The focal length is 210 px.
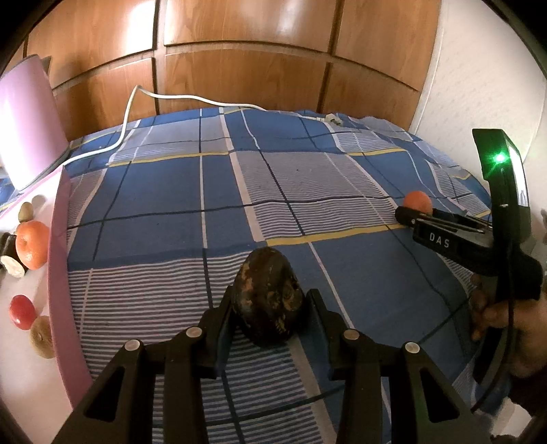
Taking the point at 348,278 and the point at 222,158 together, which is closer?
the point at 348,278

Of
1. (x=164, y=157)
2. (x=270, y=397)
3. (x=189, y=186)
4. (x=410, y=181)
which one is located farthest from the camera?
(x=410, y=181)

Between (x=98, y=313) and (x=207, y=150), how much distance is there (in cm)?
22.7

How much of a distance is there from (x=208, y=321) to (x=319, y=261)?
0.307 feet

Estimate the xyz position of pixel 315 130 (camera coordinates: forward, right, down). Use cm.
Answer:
(31.3, 7.3, -17.8)

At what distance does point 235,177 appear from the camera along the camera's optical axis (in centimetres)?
21.2

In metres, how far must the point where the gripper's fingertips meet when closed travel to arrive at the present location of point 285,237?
0.049

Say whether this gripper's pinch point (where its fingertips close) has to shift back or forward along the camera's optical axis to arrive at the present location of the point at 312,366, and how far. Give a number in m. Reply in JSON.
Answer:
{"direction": "back", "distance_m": 0.035}

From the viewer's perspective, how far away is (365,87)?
424 mm

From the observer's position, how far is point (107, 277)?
11.4 centimetres

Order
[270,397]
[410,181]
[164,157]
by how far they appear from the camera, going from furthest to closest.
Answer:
[410,181] → [164,157] → [270,397]

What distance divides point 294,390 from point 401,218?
0.192 metres

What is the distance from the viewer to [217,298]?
0.120m

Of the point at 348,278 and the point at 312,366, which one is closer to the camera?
the point at 312,366

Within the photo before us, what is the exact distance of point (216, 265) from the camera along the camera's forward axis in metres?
0.137

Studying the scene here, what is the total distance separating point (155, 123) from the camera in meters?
0.312

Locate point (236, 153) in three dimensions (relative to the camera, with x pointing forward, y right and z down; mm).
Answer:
(249, -45, -107)

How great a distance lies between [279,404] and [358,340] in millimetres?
53

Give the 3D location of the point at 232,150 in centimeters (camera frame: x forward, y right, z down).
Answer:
(25.5, -5.1, -11.5)

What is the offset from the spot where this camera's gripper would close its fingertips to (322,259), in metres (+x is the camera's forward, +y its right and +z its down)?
(0.021, 0.038, -0.019)

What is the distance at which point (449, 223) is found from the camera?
123 millimetres

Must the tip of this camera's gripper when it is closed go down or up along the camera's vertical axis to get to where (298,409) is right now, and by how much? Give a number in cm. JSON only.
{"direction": "down", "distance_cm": 5.1}

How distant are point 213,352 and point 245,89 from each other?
48.5cm

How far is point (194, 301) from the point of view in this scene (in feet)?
0.382

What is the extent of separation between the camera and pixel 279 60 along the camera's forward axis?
34.0 cm

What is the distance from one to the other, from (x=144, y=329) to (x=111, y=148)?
0.984 feet

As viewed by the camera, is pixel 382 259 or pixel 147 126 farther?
pixel 147 126
